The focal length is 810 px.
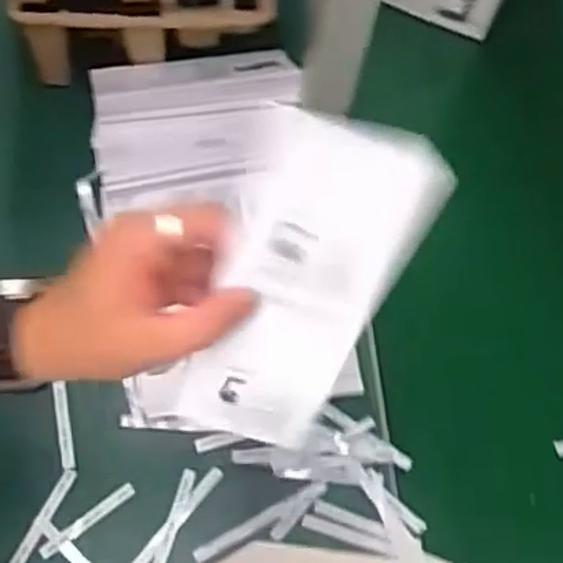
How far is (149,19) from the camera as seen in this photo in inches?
27.70

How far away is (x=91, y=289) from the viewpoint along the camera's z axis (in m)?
0.393

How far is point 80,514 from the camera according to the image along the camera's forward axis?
0.632 metres

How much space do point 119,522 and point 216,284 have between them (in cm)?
31.9

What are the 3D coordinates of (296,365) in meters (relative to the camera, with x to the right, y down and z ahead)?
(0.007, 0.044, 0.422)

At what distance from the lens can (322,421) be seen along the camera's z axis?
67.7 cm

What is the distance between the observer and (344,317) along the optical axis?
1.337ft

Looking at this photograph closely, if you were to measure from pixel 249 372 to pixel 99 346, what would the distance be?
0.082 m

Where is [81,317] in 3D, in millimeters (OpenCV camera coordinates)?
(-97, 17, 389)

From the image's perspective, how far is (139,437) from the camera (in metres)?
0.661

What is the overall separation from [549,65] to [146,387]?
0.530 metres

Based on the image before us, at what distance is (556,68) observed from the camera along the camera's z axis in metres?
0.879

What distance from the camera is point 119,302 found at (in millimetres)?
384

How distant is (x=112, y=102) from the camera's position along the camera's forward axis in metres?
0.713

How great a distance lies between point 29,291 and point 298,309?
138 millimetres

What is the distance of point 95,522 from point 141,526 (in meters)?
0.037

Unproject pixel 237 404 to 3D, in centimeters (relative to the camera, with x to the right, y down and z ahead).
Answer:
(-2.4, 6.6, 43.5)

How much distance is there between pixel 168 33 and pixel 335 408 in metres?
0.376
